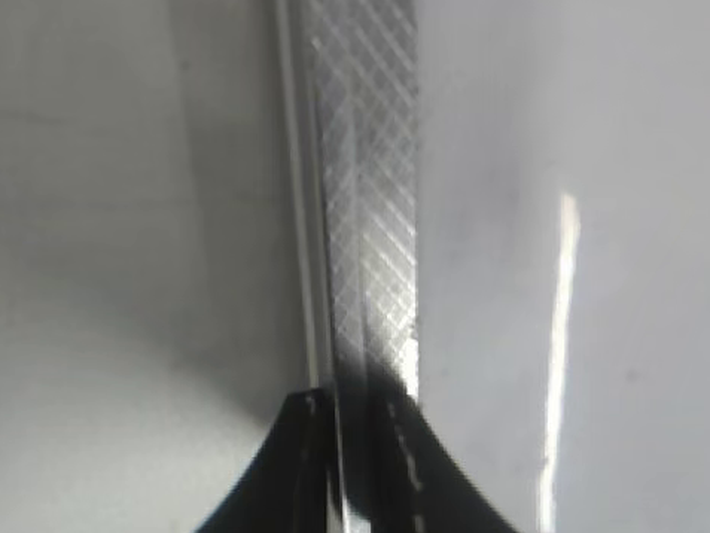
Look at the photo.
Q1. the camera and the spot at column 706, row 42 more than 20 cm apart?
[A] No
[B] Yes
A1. A

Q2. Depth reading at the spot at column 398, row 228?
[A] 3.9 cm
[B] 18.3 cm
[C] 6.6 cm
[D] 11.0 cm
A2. D

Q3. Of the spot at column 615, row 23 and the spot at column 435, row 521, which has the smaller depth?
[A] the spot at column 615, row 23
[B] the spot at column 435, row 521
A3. B

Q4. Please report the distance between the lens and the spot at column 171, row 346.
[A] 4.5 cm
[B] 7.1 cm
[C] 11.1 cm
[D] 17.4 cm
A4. C

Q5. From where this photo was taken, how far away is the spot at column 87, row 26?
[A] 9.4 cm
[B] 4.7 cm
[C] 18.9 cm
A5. A

